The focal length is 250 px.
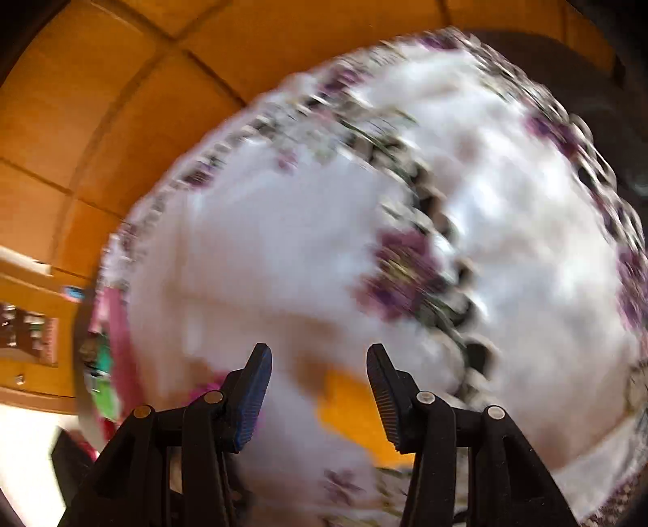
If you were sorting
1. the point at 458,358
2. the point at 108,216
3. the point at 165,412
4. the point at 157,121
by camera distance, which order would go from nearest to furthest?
the point at 165,412
the point at 458,358
the point at 157,121
the point at 108,216

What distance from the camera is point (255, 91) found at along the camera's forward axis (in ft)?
0.962

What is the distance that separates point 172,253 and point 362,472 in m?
0.288

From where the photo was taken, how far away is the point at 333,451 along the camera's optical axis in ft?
0.427

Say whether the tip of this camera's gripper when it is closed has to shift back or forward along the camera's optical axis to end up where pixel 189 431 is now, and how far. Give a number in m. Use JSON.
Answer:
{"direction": "back", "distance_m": 0.073}

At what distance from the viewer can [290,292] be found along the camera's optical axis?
0.175m

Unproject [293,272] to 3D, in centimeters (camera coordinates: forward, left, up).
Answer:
(17.9, 1.8, 0.8)

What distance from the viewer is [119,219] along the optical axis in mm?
435

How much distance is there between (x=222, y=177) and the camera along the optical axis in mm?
252

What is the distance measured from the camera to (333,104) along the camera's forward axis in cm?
20.5

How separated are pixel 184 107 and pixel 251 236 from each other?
0.958 ft

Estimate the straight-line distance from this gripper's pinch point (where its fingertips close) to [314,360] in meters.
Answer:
0.028

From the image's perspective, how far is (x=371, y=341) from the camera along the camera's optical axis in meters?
0.141

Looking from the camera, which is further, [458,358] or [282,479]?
[282,479]

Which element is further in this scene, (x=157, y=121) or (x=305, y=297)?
(x=157, y=121)

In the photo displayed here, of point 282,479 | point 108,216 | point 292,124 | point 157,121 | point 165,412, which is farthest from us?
point 108,216

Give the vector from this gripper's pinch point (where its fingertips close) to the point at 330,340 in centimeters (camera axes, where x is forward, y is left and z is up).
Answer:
(2.3, -0.6, 0.1)

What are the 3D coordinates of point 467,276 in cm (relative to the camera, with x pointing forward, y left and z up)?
(12.3, -8.4, 0.4)

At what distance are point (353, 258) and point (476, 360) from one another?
9.9cm

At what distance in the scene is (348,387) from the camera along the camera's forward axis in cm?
13.9

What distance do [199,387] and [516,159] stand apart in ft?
1.028

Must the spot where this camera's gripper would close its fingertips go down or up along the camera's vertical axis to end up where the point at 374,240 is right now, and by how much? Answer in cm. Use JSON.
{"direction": "up", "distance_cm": 6.4}

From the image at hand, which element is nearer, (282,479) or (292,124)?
(282,479)

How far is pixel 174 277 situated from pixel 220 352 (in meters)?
0.116

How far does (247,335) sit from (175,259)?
0.147 m

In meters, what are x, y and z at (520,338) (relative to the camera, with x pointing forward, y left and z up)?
(0.101, -0.110, -0.030)

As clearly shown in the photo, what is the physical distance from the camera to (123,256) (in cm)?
35.9
